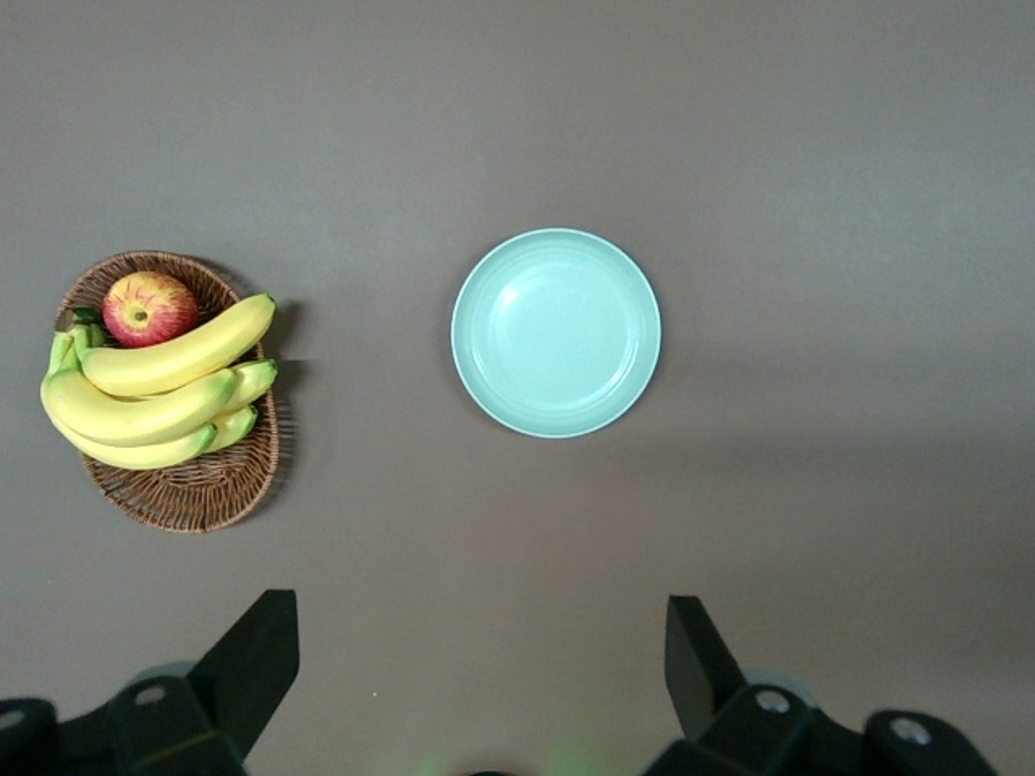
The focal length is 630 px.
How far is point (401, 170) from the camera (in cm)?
59.8
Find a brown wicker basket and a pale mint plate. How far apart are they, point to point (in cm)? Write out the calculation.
Brown wicker basket: pixel (202, 493), depth ≈ 64.4 cm
Pale mint plate: pixel (555, 314), depth ≈ 61.1 cm
Gap across the image ≈ 40.5 cm
Depth gap = 64.4 - 61.1 = 3.3 cm
Straight-line distance = √(gap across the image² + depth gap²) = √(40.5² + 3.3²) = 40.6 cm
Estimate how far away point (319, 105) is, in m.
0.591
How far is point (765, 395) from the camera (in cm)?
62.2
